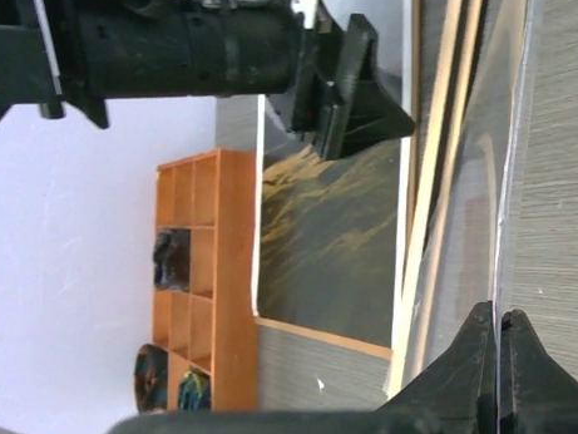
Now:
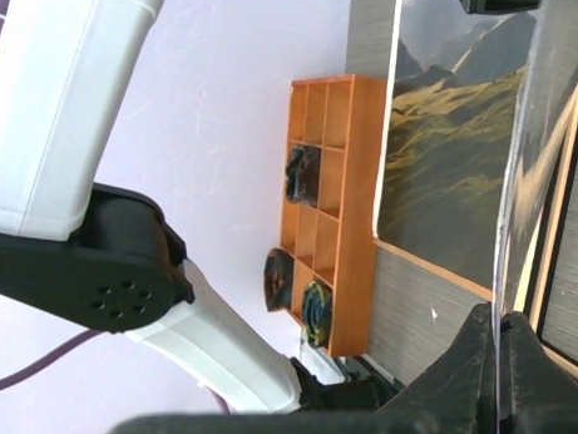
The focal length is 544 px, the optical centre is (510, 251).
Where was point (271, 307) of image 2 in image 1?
[143, 409]
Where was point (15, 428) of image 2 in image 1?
out of view
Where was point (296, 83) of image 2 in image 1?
[162, 167]
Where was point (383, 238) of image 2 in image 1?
[263, 315]
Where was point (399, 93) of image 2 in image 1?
[269, 165]
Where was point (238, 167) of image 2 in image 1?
[98, 259]
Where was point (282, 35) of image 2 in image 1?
[144, 120]
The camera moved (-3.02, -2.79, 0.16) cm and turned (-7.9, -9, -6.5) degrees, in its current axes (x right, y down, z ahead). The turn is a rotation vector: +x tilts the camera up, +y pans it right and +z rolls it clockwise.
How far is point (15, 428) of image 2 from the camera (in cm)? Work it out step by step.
Match in image 1: out of view, so can't triangulate
Depth ≈ 70.8 cm
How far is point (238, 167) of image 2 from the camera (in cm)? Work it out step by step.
Match in image 1: (98, 259)
Lens distortion: too large to triangulate
Depth ≈ 80.0 cm
